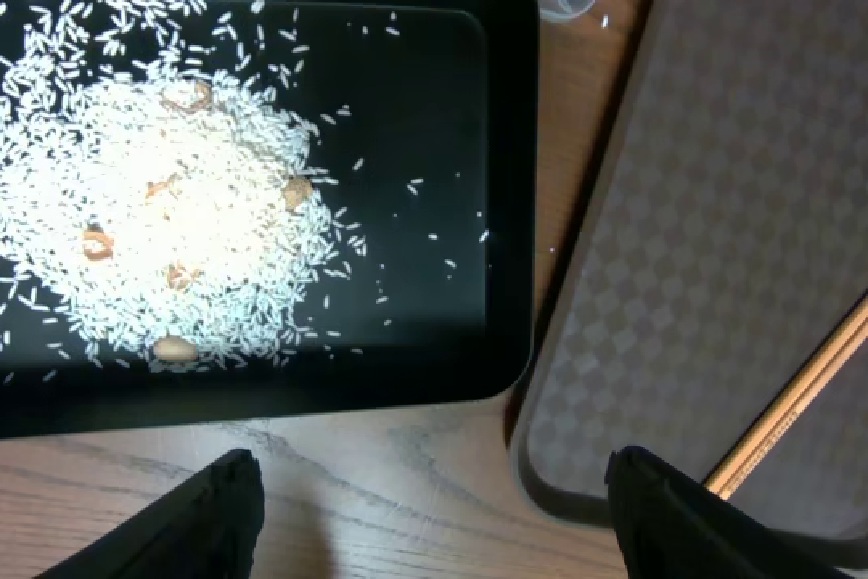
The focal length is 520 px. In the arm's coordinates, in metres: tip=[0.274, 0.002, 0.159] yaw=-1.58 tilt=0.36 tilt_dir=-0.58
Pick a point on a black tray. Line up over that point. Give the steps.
Black tray: at (444, 102)
Spot straight below the gripper: (361, 308)
Error right in the image ≈ 0.039 m
Error up in the image ≈ 0.098 m
Image right, in the arm's axes = (cos(yaw), sin(yaw)) = (cos(-1.58), sin(-1.58)) = (-0.009, -1.000)
Image up, in the arm's axes = (-sin(yaw), cos(yaw)) = (1.000, -0.009)
Move = error right × image right + error up × image up = 0.039 × (-0.009, -1.000) + 0.098 × (1.000, -0.009) = (0.098, -0.040) m
Target = tip + move = (0.274, 0.002) + (0.098, -0.040) = (0.372, -0.038) m
Distance to move = √(0.098² + (-0.040)²) = 0.106 m
Lined up to begin with (within 0.02 m)? 0.106 ≥ 0.02, so no
